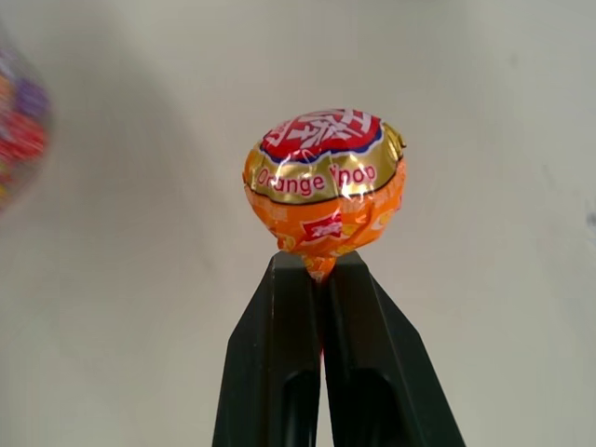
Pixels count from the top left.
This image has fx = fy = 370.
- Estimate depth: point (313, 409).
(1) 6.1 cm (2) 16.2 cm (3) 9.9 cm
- 1
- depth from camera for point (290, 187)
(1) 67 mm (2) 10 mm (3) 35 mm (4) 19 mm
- 1
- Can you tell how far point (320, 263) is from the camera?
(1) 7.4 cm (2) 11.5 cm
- 1
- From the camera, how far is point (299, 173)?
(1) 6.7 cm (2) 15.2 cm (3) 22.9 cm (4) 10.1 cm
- 1
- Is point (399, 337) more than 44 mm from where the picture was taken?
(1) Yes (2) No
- 1
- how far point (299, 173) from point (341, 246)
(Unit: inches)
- 0.6 in
